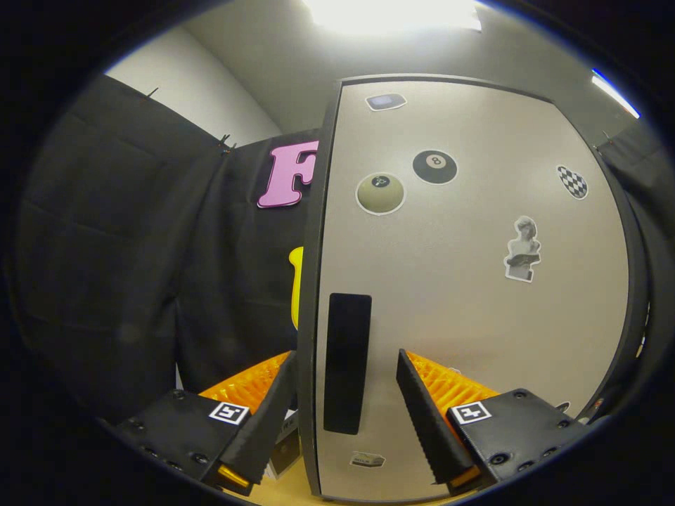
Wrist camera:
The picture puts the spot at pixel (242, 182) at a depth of 0.79 m.
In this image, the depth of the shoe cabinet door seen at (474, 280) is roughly 0.15 m.
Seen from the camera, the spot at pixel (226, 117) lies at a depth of 1.21 m.
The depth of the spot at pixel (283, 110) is 1.65 m.
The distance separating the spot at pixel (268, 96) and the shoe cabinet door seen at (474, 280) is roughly 2.16 m.
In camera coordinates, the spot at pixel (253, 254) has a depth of 0.68 m.
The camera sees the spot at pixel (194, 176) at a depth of 0.75 m.
